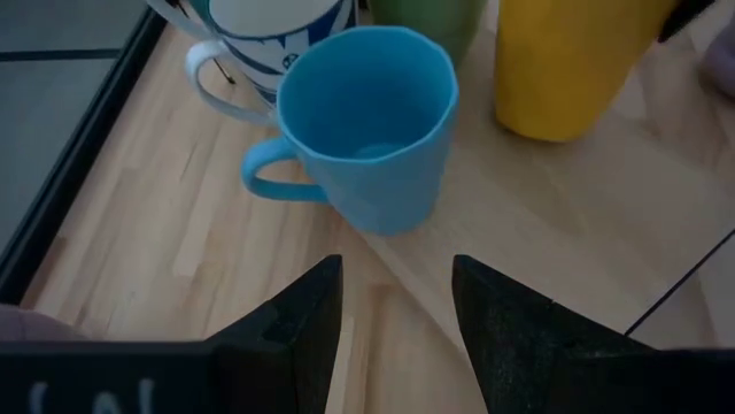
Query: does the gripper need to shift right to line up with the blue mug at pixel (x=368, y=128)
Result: no
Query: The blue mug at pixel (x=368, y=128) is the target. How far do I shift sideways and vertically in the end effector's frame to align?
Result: 0.012 metres left, then 0.023 metres up
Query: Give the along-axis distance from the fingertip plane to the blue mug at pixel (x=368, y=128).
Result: around 0.150 metres
